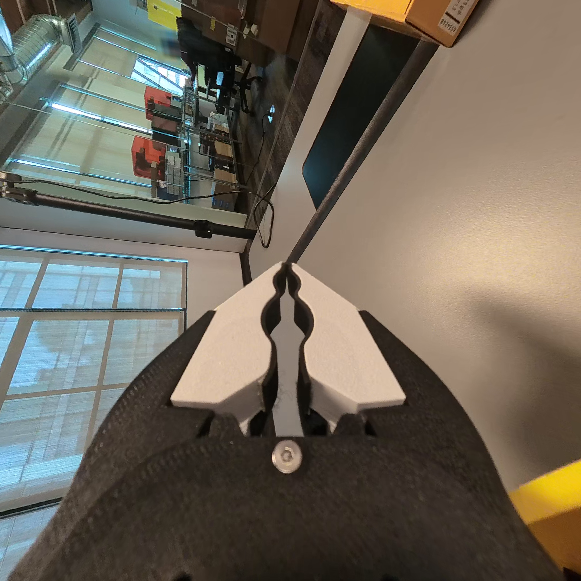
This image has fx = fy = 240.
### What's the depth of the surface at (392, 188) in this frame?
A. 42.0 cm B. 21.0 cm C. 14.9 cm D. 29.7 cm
B

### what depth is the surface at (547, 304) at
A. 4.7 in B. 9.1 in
A

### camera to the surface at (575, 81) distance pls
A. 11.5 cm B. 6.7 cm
A

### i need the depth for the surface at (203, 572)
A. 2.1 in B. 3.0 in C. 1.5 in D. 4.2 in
C

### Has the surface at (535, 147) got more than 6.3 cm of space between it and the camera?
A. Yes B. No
A

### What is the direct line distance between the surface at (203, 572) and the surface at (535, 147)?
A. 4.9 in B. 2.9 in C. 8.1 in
C

